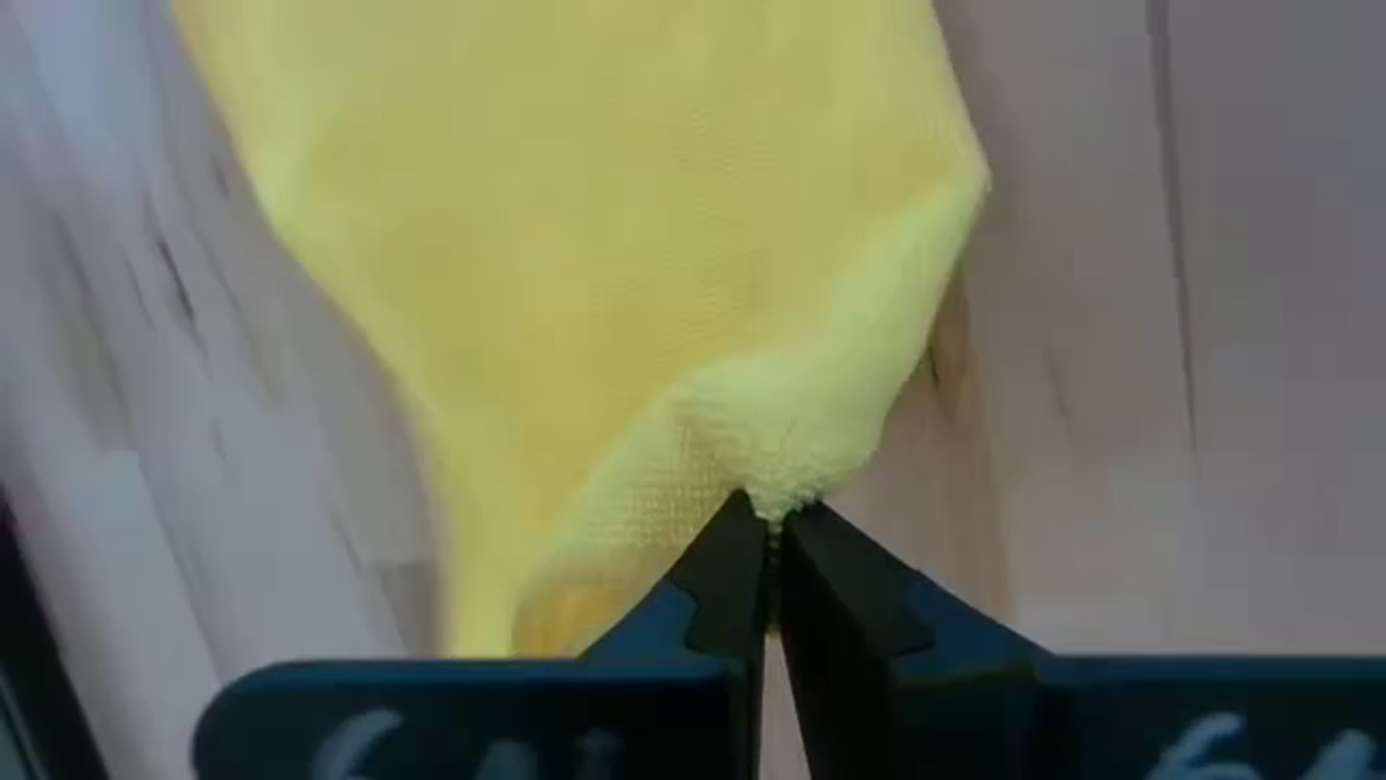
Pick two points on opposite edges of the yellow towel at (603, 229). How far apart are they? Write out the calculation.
True size: about 16.6 cm
Edges: (363, 331), (954, 83)
Size in the image = sqrt((954 - 363)^2 + (331 - 83)^2) = 641 px
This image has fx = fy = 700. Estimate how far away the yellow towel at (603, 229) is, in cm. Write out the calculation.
Distance from the camera = focal length * true size / size in the image = 700 * 16.6 / 641 = 18.1 cm
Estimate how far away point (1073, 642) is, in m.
0.18
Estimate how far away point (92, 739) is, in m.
0.32
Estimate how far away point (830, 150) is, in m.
0.16
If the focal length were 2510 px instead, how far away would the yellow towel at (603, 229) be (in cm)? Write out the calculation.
Distance from the camera = focal length * true size / size in the image = 2510 * 16.6 / 641 = 65.0 cm
